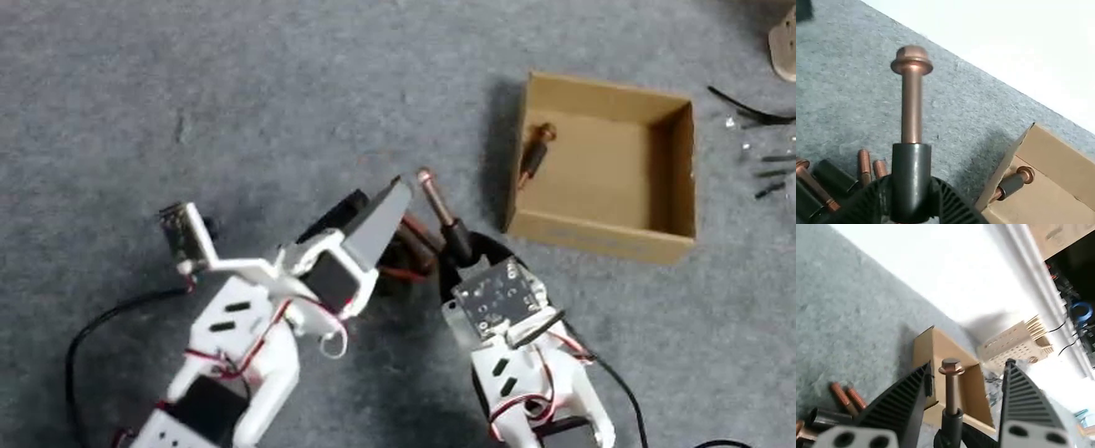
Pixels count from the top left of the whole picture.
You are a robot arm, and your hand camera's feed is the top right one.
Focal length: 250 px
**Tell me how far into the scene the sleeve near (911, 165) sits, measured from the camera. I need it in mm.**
The sleeve near (911, 165) has a depth from the camera of 113 mm.

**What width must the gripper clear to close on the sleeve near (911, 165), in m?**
To fit around the sleeve near (911, 165), the fingers should spread 0.017 m.

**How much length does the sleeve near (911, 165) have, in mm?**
In the real world, the longest dimension of the sleeve near (911, 165) is about 35 mm.

